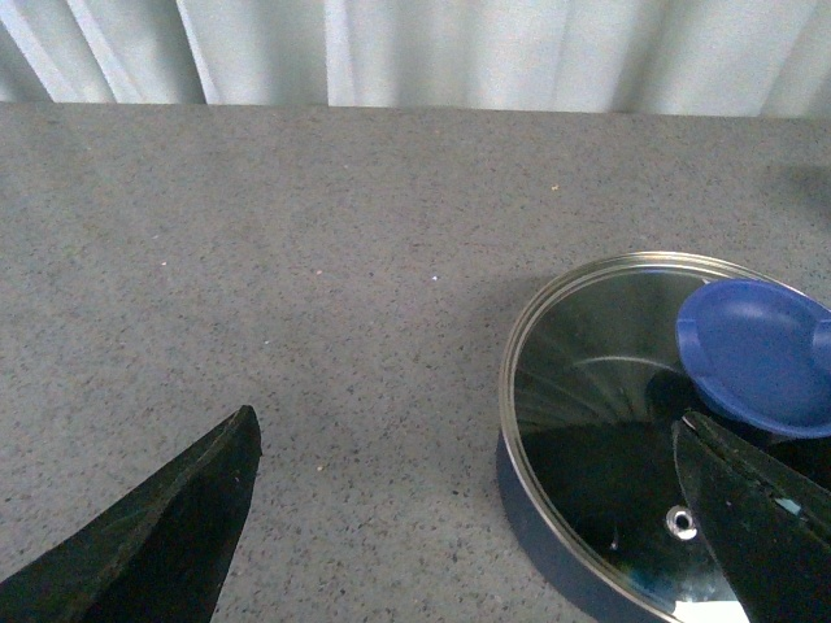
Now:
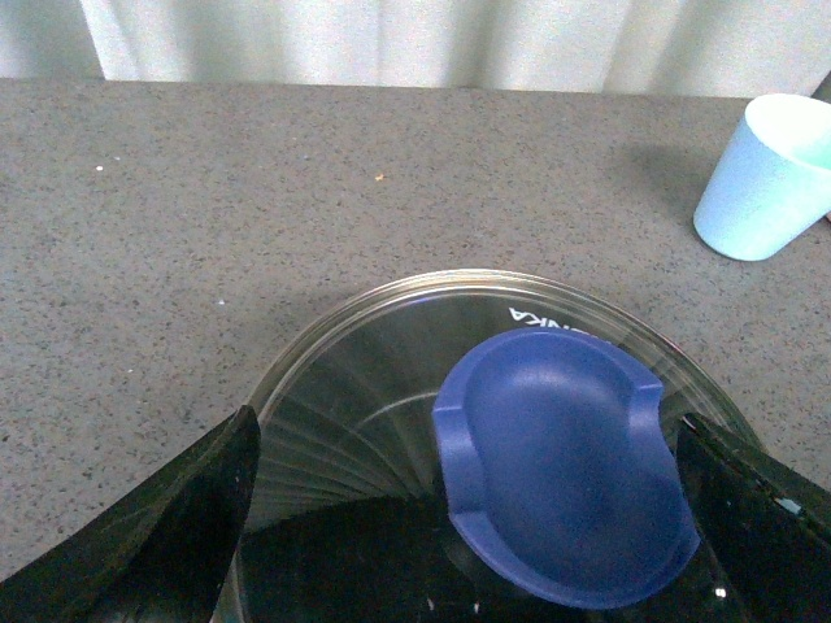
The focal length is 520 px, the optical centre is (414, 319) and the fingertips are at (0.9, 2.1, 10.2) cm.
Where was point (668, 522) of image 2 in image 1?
out of view
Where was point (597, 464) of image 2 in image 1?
[788, 363]
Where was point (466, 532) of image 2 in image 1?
[706, 385]
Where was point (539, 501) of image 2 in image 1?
[748, 379]
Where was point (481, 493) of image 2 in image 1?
[710, 369]
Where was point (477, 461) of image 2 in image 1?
[706, 352]
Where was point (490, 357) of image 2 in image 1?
[710, 295]
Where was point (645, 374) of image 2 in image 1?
[825, 313]
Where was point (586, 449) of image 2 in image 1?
[779, 355]
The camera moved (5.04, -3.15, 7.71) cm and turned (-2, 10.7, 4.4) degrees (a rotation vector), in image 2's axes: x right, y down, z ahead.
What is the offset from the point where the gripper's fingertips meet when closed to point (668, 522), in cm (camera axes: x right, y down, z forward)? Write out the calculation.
Same point in image 1: out of view, so can't triangulate
Estimated depth ≈ 10.1 cm
Right of the camera = (x − centre x) × depth / focal length = (668 − 414) × 10.1 / 520 = 4.9 cm
Down from the camera = (y − centre y) × depth / focal length = (522 − 319) × 10.1 / 520 = 3.9 cm
From the fingertips = (right, down, depth) − fingertips = (4.9, 3.9, 10.1) − (0.9, 2.1, 10.2) = (4.0, 1.8, -0.1) cm
Between the fingers? maybe
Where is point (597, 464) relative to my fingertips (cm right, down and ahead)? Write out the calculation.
Same point in image 1: (788, 363)
Lens distortion: small
With the camera's turn undone = (788, 363) rotated by (2, -10.7, -4.4) degrees = (658, 319)
Disparity in y = 319 − 464 = -145 px
Pixels from centre = 319 − 319 = 0 px
Depth = (focal length × move down − pixels from centre × move ahead) / disparity = (520 × (-3.15) − 0 × 7.71) / (-145) = (-1638 − 0) / (-145) = -1638 / (-145) = 11.3 cm
Right of the camera = (x − centre x) × depth / focal length = (597 − 414) × 11.3 / 520 = 4.0 cm
Down from the camera = (y − centre y) × depth / focal length = (464 − 319) × 11.3 / 520 = 3.2 cm
From the fingertips = (right, down, depth) − fingertips = (4.0, 3.2, 11.3) − (0.9, 2.1, 10.2) = (3.1, 1.1, 1.1) cm
Between the fingers? maybe
